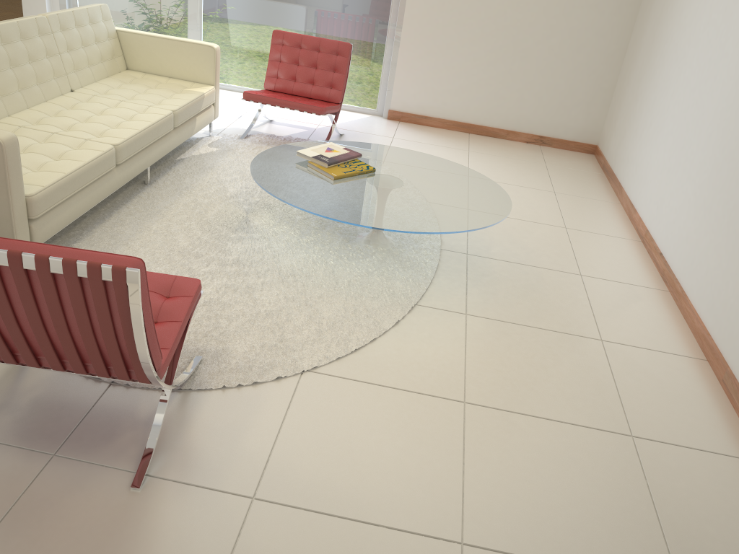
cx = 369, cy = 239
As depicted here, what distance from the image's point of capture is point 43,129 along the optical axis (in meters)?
3.64

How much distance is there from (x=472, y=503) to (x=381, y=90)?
15.6ft

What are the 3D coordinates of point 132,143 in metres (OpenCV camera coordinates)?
(-1.39, -0.57, 3.76)

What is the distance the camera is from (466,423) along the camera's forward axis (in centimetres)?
258

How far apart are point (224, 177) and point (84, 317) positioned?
2.67m

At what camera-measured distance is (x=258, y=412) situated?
247 cm

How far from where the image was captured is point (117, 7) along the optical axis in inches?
251

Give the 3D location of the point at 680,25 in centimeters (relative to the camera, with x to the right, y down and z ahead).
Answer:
(221, -152, 454)

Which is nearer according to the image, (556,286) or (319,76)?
(556,286)

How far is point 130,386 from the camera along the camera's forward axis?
251 cm

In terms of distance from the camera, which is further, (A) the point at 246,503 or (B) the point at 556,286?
(B) the point at 556,286

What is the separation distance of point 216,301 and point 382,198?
105 cm

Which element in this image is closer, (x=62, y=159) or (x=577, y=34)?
(x=62, y=159)

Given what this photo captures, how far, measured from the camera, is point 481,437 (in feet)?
8.26

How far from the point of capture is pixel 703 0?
13.8ft

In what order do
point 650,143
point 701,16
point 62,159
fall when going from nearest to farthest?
point 62,159 < point 701,16 < point 650,143

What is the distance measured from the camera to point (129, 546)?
6.25 feet

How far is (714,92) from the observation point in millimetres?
3767

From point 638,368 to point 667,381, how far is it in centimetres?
14

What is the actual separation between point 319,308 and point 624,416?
1472mm

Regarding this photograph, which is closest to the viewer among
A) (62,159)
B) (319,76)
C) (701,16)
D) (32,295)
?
(32,295)

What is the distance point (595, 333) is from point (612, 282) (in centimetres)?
66

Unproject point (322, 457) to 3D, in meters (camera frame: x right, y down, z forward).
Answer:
(-0.17, 0.79, 2.31)
